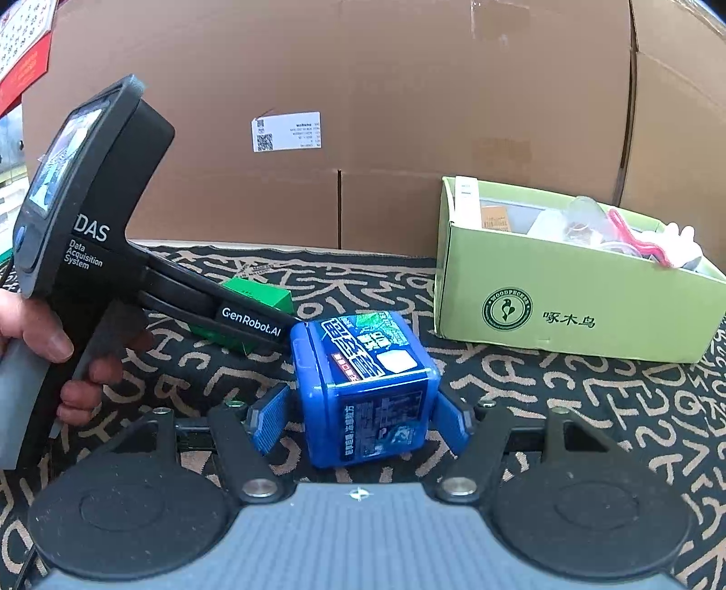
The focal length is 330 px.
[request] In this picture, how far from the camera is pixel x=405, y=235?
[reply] Measured from the camera, pixel x=405, y=235 is 37.4 cm away.
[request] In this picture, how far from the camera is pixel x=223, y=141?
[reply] Measured from the camera, pixel x=223, y=141 is 34.1 cm away.
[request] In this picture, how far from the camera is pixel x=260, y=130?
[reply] Measured from the camera, pixel x=260, y=130 is 33.0 cm away.
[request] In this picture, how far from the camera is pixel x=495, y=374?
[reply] Measured from the camera, pixel x=495, y=374 is 20.6 cm away.
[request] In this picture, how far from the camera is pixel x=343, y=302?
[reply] Measured from the camera, pixel x=343, y=302 is 28.0 cm away.
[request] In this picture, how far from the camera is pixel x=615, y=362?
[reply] Measured from the camera, pixel x=615, y=362 is 21.0 cm away.
